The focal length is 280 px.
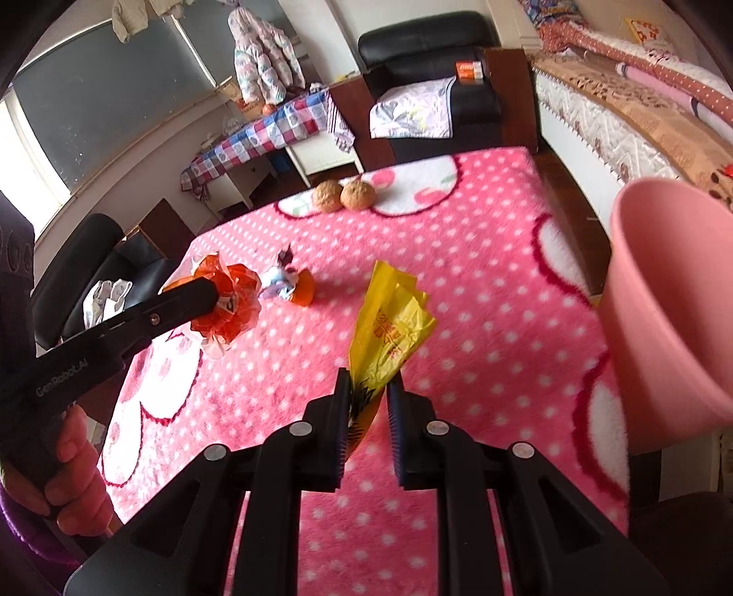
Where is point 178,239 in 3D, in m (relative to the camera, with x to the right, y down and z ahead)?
(-0.809, -0.269, 0.995)

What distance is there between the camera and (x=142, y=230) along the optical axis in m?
0.828

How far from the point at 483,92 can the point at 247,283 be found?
1315 millimetres

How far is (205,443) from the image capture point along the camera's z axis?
0.184 meters

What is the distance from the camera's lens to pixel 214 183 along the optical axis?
1.672 meters

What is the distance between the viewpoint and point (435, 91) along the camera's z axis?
99.1 centimetres

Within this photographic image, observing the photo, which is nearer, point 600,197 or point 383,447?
point 383,447

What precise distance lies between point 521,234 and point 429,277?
3.25 inches

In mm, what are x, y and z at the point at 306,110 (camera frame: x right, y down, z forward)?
(-311, -977, 1178)

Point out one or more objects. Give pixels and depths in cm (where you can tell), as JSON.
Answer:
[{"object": "yellow plastic bag", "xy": [390, 326], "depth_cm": 11.3}, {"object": "pink bin", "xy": [674, 303]}]

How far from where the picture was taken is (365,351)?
0.117 m

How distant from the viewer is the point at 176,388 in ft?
0.779

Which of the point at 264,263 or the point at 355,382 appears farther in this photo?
the point at 264,263

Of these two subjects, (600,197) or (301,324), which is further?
(600,197)

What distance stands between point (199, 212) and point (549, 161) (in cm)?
227.6

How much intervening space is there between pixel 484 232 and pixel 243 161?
5.744 ft

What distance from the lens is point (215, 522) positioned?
0.042 meters

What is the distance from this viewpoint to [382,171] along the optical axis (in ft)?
1.020
